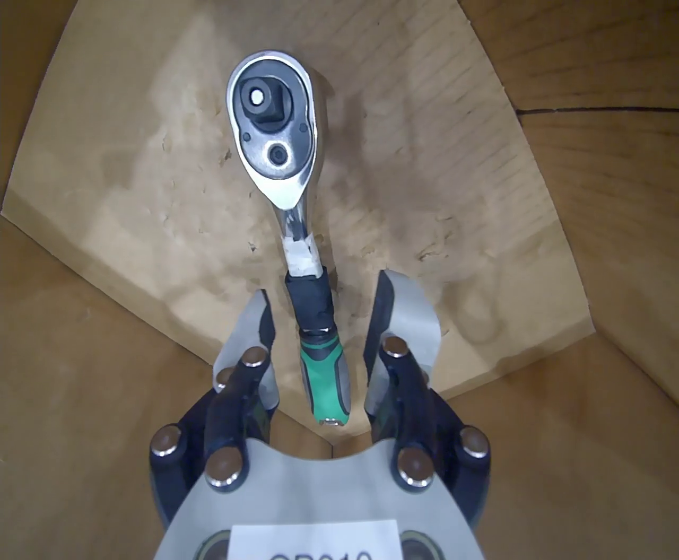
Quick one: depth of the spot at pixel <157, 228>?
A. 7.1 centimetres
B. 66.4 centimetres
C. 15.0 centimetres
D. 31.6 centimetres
C.
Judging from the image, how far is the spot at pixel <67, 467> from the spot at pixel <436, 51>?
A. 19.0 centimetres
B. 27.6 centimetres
B.
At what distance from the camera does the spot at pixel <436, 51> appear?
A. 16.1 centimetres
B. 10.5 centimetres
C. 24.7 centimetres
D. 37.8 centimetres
B.
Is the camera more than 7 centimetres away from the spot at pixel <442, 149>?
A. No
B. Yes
B.
